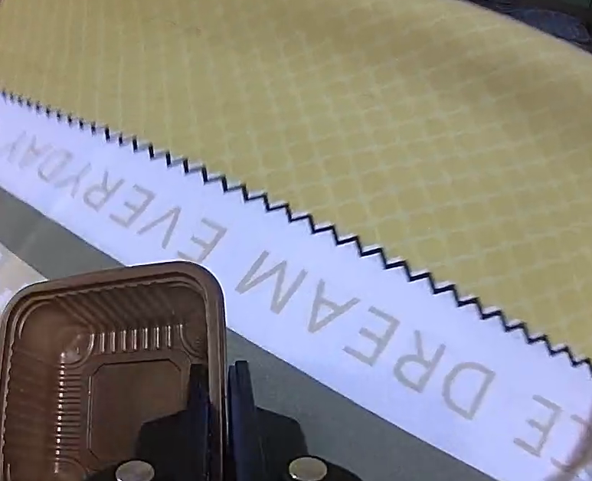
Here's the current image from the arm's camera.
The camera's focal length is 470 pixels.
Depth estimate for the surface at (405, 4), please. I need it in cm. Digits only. 20.4
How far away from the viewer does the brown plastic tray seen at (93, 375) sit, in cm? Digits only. 13.3
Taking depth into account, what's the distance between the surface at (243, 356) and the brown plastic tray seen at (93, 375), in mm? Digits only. 50
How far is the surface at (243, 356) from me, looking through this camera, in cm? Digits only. 15.7
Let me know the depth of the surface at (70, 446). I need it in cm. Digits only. 12.2
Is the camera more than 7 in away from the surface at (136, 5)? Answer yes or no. yes
